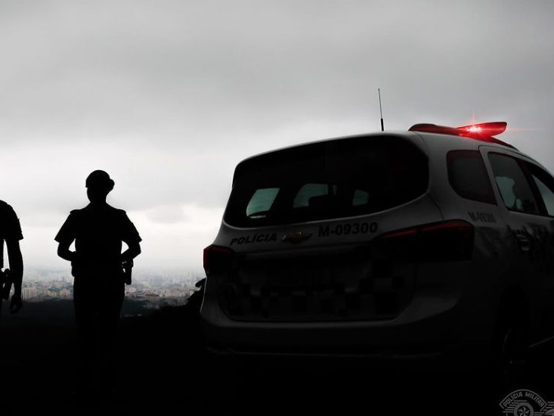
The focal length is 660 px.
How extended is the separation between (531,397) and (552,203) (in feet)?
5.77

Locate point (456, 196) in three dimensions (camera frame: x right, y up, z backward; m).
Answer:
(1.03, 0.07, -3.86)

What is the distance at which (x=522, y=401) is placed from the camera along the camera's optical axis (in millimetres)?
4351

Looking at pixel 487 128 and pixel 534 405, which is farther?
pixel 487 128

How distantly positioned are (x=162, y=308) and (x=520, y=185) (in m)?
10.8

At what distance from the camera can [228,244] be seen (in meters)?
4.40

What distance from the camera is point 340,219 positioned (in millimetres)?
3896

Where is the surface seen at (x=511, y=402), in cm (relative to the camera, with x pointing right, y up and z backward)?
(147, -122, -422)

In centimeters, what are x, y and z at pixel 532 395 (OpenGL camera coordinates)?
(170, -125, -450)

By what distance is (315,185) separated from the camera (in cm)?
443

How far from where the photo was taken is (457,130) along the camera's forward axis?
5022 millimetres

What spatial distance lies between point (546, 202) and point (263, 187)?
2.41 meters

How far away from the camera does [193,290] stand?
1395 cm

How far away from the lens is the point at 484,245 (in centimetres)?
384

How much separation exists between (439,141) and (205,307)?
6.18ft

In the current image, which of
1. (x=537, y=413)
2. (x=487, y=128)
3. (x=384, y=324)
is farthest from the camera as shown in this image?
(x=487, y=128)

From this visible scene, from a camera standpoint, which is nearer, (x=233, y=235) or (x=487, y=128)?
(x=233, y=235)

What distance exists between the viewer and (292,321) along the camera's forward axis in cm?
394

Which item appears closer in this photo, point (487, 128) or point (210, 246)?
point (210, 246)

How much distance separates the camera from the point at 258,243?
165 inches

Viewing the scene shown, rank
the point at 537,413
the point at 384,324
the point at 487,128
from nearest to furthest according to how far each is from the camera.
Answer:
the point at 384,324, the point at 537,413, the point at 487,128

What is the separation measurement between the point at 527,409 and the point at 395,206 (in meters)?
1.71

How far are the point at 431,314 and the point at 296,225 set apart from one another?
3.21 feet
